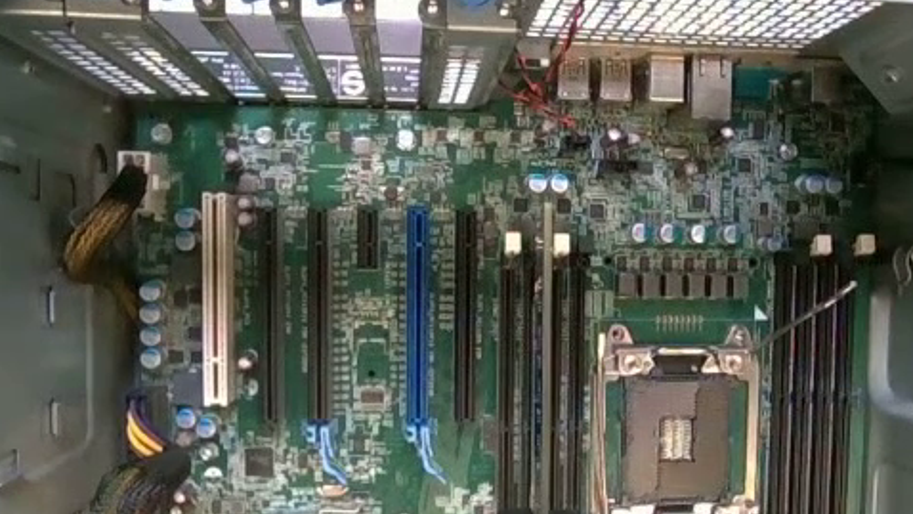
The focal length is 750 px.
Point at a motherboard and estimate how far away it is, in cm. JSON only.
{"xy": [421, 323], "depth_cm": 31.5}
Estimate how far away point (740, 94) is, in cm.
32.6
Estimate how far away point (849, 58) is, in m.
0.282
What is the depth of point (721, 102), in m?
0.301
